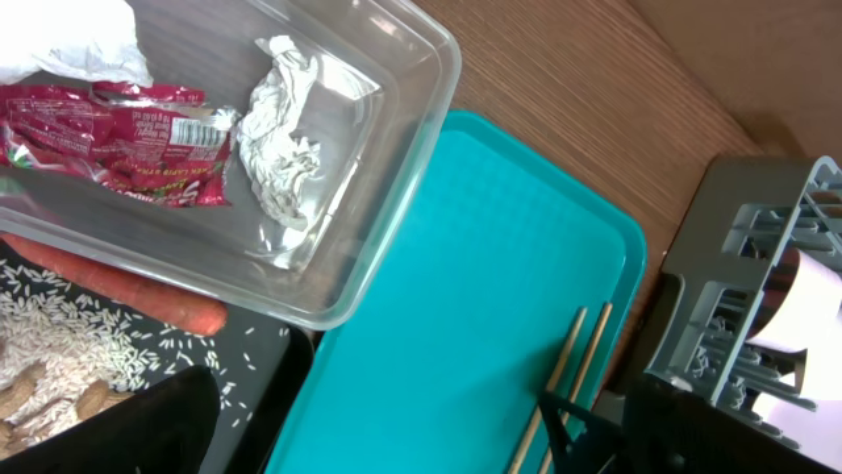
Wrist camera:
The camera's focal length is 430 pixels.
| the white tissue at (69,37) sideways correction | Left: 19.5 cm |
| gripper approach distance the white tissue at (69,37) | 18.8 cm |
| Cam view up-or-down from the gripper's centerline for the white tissue at (69,37) | Up |
